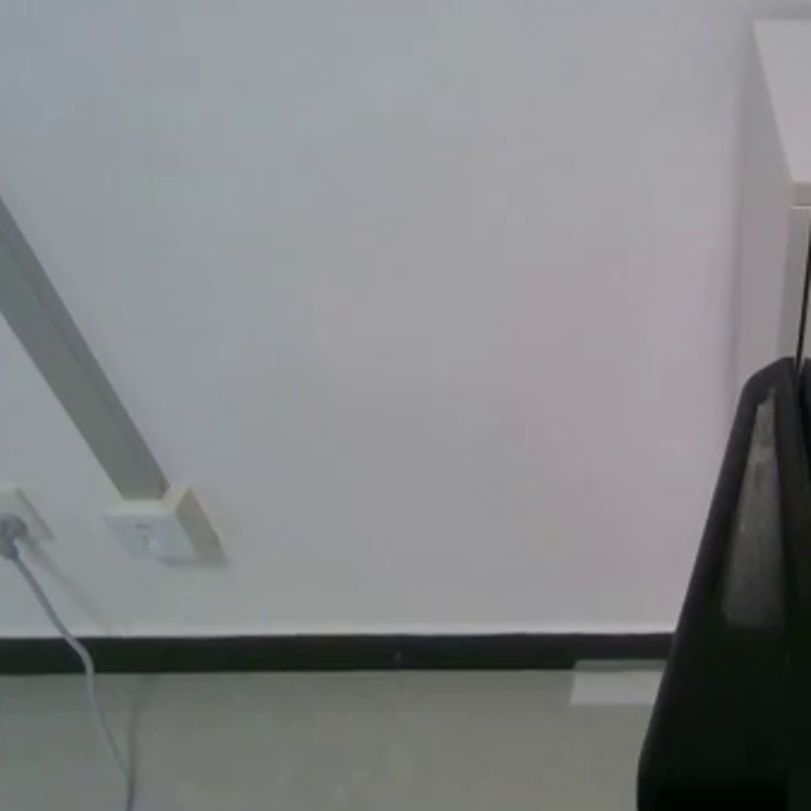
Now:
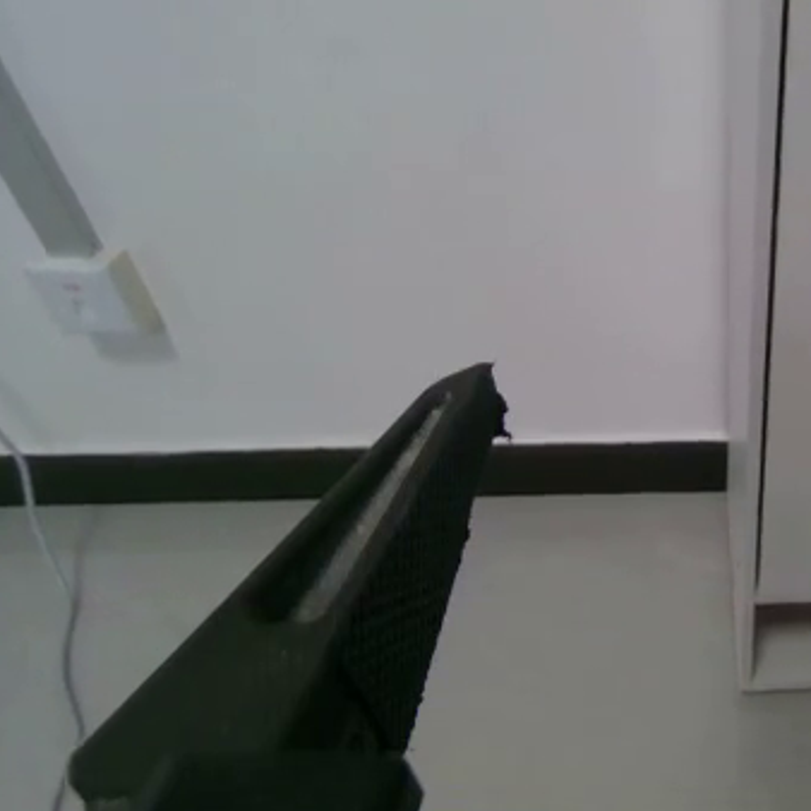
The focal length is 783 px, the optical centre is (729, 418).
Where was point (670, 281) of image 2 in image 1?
[673, 523]
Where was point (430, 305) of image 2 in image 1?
[459, 536]
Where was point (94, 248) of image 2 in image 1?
[163, 490]
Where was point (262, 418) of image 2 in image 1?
[303, 611]
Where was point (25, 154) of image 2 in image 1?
[109, 436]
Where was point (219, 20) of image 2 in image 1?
[285, 342]
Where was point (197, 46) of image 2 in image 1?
[265, 359]
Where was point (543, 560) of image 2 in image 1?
[552, 738]
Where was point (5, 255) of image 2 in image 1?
[83, 498]
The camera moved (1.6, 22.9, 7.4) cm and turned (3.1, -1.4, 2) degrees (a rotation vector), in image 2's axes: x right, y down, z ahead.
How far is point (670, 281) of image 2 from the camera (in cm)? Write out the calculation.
Match in image 1: (673, 523)
Lens distortion: small
Without the rotation = (673, 523) rotated by (-3.1, 1.4, -2) degrees = (696, 568)
Shift in y = 568 - 281 = 287 px
Pixels from centre = 568 - 418 = 150 px
Depth = (focal length * move down - pixels from centre * move ahead) / shift = (783 * 22.9 - 150 * 7.4) / 287 = (17930.7 - 1110) / 287 = 16820.7 / 287 = 58.6 cm
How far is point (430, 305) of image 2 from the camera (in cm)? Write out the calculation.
Match in image 1: (459, 536)
Lens distortion: small
Without the rotation = (459, 536) rotated by (-3.1, 1.4, -2) degrees = (483, 588)
Shift in y = 588 - 305 = 283 px
Pixels from centre = 588 - 418 = 170 px
Depth = (focal length * move down - pixels from centre * move ahead) / shift = (783 * 22.9 - 170 * 7.4) / 283 = (17930.7 - 1258) / 283 = 16672.7 / 283 = 58.9 cm
